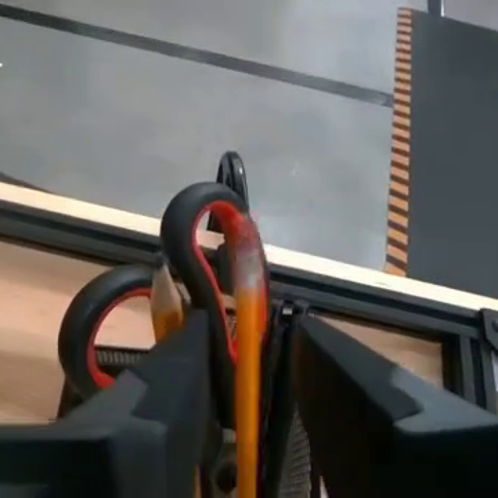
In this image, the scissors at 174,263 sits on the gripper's left.
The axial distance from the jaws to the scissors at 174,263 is 1.0cm.
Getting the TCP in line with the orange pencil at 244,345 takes 0.3cm left and 0.2cm down.
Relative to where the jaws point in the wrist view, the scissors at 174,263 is 1.4cm up.
